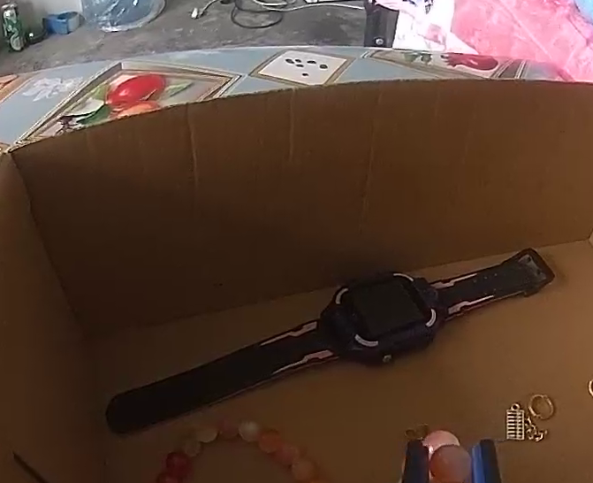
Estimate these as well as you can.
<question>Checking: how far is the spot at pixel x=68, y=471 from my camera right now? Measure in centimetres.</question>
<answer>16.4 centimetres</answer>
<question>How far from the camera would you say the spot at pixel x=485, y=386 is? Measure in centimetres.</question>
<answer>23.2 centimetres</answer>
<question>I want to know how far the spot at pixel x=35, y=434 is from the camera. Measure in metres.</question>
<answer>0.147 metres</answer>
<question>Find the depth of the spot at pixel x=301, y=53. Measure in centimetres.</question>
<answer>46.5 centimetres</answer>
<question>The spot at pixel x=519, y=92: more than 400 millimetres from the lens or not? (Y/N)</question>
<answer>N</answer>
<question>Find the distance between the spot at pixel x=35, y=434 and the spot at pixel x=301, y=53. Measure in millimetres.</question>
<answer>395 millimetres</answer>
